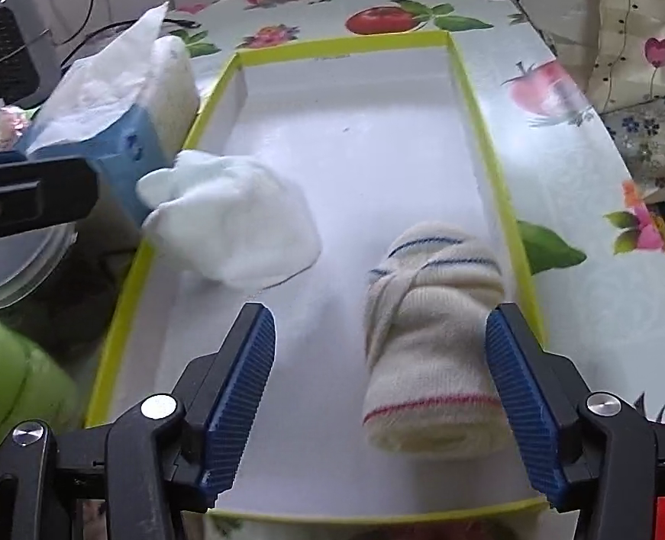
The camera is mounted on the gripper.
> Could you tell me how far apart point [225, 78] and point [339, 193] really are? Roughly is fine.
0.12 meters.
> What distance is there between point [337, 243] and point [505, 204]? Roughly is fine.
0.08 meters.
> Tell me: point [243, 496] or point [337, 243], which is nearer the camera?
Point [243, 496].
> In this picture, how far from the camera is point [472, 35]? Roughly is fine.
0.33 meters.
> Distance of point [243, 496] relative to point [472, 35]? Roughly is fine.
0.35 meters.
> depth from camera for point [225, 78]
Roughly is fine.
0.28 meters.
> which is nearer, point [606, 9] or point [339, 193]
Point [339, 193].
